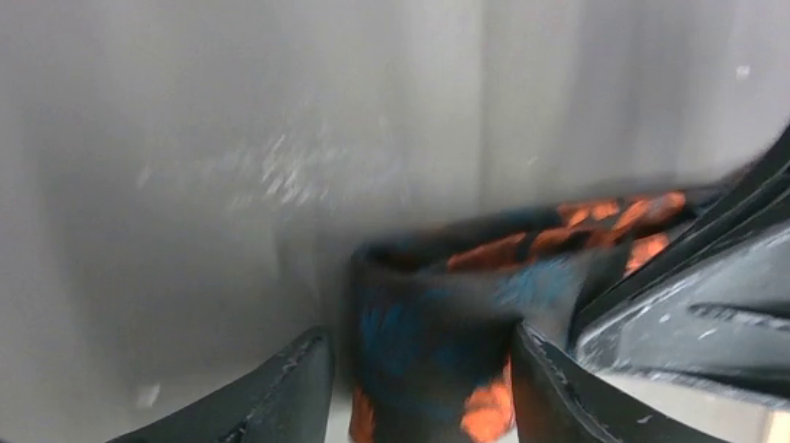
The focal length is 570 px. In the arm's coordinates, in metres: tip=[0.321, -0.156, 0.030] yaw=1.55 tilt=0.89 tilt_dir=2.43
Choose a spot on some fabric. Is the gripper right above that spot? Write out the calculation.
Fabric: at (441, 294)
Where the gripper would land: (418, 338)
Error right in the picture ~ -0.002 m
Error up in the picture ~ 0.015 m
Picture right, in the arm's axes = (cos(yaw), sin(yaw)) = (cos(1.55), sin(1.55)) = (0.021, 1.000)
Picture up, in the arm's axes = (-sin(yaw), cos(yaw)) = (-1.000, 0.021)
Move = error right * picture right + error up * picture up = -0.002 * (0.021, 1.000) + 0.015 * (-1.000, 0.021) = (-0.015, -0.002) m
Target = tip + move = (0.321, -0.156) + (-0.015, -0.002) = (0.306, -0.158) m
Length of the move = sqrt((-0.015)**2 + (-0.002)**2) = 0.015 m
Lined up (within 0.02 m)? 0.015 < 0.02, so yes
